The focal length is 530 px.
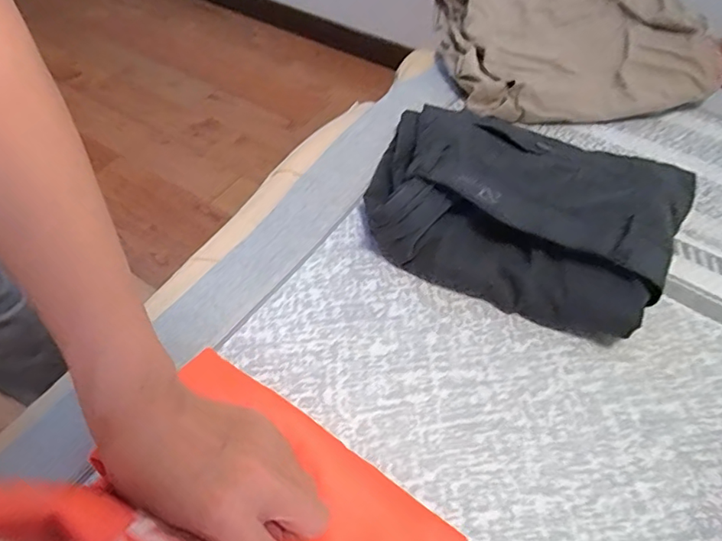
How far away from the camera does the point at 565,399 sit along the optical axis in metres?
0.396

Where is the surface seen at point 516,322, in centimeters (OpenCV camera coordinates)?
(12.2, 4.2, 43.3)

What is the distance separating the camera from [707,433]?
381 mm

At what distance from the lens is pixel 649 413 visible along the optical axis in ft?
1.282

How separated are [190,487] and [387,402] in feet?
0.546

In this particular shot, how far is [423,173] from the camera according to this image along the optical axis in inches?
16.97

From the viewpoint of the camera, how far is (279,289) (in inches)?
17.54

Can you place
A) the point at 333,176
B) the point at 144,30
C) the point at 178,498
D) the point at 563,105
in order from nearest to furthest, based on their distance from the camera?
1. the point at 178,498
2. the point at 333,176
3. the point at 563,105
4. the point at 144,30

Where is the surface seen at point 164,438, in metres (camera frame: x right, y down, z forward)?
(-0.102, 0.087, 0.268)

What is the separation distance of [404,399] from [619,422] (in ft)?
0.491

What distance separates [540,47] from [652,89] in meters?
0.124

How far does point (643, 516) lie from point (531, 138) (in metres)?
0.322

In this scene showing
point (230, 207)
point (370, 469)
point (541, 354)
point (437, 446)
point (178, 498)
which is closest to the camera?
point (178, 498)

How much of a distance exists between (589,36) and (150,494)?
63.0cm

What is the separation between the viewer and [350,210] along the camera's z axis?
0.498m

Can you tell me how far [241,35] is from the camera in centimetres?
184.3

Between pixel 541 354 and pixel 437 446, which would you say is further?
pixel 541 354

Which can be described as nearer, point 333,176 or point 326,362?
point 326,362

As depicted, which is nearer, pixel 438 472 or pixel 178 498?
pixel 178 498

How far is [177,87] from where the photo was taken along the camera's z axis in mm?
1546

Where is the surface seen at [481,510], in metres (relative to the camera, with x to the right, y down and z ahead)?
(0.076, 0.153, 0.346)

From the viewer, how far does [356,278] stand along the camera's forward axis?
1.490 feet

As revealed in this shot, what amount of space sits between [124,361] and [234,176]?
1148mm
